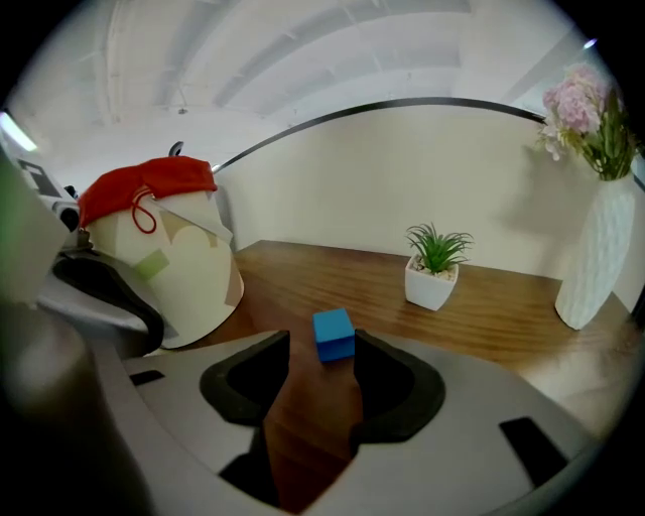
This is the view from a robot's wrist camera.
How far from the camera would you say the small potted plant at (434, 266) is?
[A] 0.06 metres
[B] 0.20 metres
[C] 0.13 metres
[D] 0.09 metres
[C] 0.13 metres

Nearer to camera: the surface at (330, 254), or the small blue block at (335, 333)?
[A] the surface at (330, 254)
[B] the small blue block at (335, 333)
[B] the small blue block at (335, 333)

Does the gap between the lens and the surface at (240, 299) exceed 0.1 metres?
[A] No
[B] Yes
[B] Yes

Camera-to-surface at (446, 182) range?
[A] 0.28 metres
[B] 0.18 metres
[B] 0.18 metres

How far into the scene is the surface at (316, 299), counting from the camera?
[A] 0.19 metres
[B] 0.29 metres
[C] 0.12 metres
[A] 0.19 metres

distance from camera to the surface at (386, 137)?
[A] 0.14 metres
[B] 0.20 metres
[B] 0.20 metres

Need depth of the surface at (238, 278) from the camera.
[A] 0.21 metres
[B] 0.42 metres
[A] 0.21 metres

